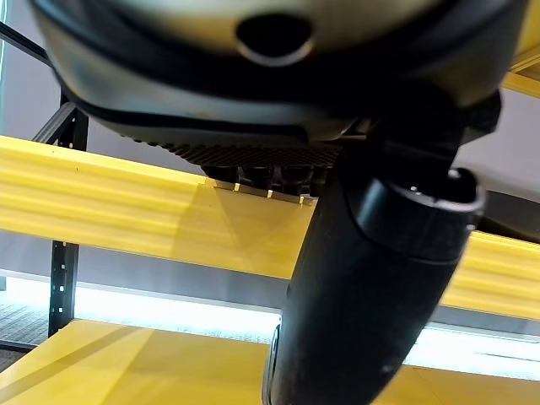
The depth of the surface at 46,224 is 14 cm.
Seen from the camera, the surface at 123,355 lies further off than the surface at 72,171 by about 35 cm.
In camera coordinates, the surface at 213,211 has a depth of 14 cm.
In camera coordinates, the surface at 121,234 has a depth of 14 cm.
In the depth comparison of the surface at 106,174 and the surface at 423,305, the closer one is the surface at 423,305.
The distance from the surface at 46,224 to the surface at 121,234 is 4 cm.
